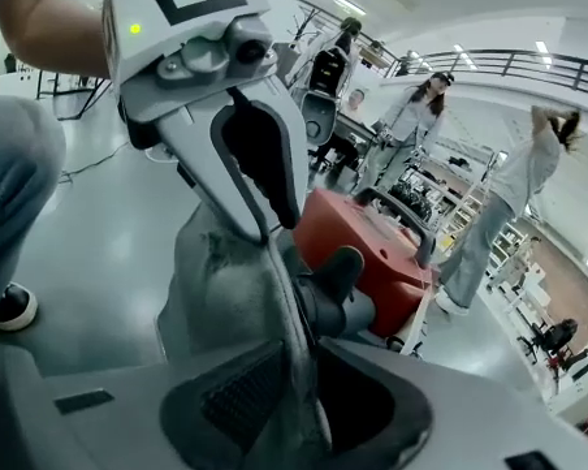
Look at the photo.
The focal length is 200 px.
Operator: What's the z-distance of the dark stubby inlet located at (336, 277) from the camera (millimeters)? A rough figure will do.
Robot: 154 mm
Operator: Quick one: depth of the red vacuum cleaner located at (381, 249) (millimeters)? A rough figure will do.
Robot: 179 mm
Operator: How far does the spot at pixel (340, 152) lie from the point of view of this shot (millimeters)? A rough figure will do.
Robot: 2691 mm
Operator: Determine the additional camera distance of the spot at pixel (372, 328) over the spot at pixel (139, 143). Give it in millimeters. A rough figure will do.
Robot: 84 mm
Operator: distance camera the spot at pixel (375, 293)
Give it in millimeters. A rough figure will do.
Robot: 176 mm
